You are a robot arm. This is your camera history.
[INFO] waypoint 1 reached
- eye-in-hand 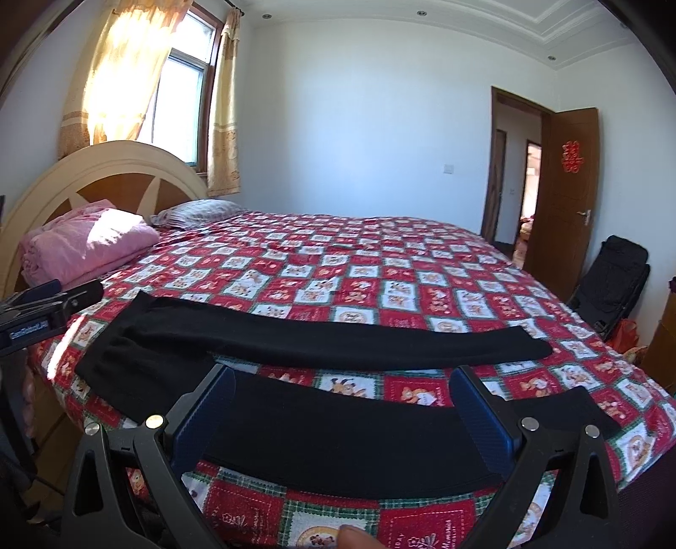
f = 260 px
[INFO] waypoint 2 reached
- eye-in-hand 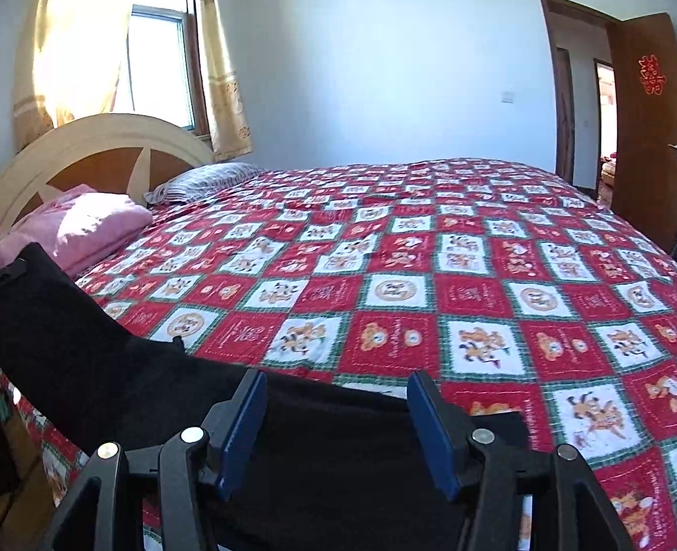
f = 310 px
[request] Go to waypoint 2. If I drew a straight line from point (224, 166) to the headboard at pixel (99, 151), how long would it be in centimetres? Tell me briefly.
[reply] Going straight from point (224, 166) to the headboard at pixel (99, 151) covers 67.6 centimeters.
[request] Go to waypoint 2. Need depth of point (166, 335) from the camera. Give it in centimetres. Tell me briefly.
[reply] Along the camera's viewing axis, point (166, 335) is 34.8 centimeters out.
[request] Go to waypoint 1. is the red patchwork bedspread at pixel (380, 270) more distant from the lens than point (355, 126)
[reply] no
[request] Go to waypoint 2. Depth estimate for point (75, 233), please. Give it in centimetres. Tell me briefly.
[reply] Looking through the camera, point (75, 233) is about 62.2 centimeters away.
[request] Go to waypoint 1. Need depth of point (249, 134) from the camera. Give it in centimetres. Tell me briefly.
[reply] Point (249, 134) lies at roughly 218.3 centimeters from the camera.
